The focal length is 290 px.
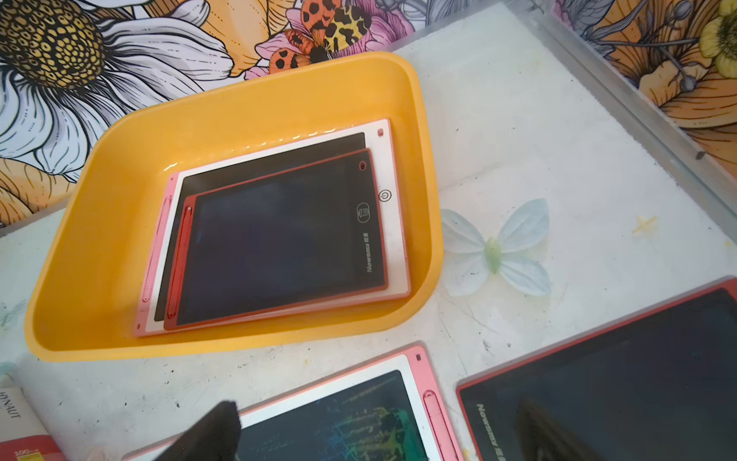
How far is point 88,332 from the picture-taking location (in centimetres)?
27.9

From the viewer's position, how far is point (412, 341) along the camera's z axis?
9.61 inches

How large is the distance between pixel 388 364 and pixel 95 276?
308 millimetres

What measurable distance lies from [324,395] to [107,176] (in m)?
0.324

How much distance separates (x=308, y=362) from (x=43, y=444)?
262 mm

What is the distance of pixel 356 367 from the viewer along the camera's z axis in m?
0.245

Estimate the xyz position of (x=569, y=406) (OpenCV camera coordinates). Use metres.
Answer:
(0.148, 0.120, 0.199)

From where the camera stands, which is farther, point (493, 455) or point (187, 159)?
point (187, 159)

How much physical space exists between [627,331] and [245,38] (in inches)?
19.14

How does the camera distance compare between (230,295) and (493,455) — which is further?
(230,295)

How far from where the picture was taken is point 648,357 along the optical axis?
0.200 metres

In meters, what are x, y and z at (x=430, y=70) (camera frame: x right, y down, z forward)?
(0.078, -0.182, 0.364)

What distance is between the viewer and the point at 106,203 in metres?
0.326

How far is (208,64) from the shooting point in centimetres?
38.6

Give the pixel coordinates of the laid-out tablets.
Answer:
[377, 413]

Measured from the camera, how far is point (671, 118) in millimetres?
312

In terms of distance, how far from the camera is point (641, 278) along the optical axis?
22.5 cm

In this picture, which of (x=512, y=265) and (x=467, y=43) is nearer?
(x=512, y=265)

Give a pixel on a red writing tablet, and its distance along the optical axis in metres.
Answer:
(276, 237), 0.301 metres
